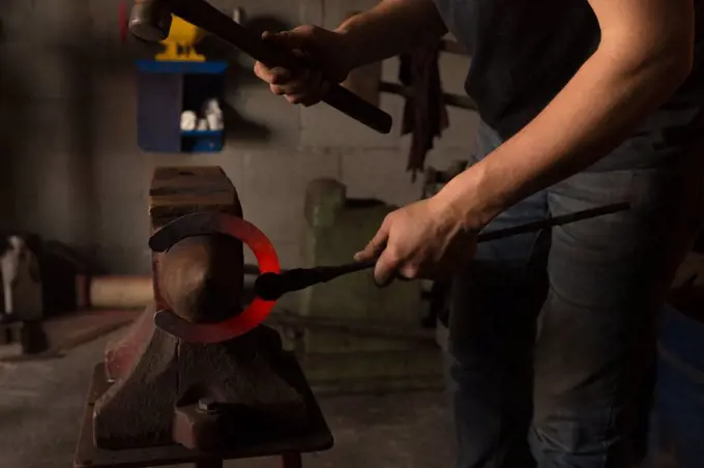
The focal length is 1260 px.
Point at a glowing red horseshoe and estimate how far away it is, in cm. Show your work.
Position in the image: (229, 230)
Edge pixels: (216, 342), (217, 212)
Size in the image = √((217 - 216)² + (342 - 212)²) = 130 px
Real size ≈ 14.0 cm
Depth = focal length × real size / size in the image = 1260 × 14.0 / 130 = 135.7 cm
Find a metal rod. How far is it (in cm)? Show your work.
Position in the image: (326, 274)
Edge pixels: (255, 290), (627, 203)
Size in the image = √((627 - 255)² + (290 - 203)²) = 382 px
Real size ≈ 40.2 cm
Depth = focal length × real size / size in the image = 1260 × 40.2 / 382 = 132.6 cm
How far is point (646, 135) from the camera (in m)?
1.362
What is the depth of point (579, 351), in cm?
144.8
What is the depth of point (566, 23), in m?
1.360
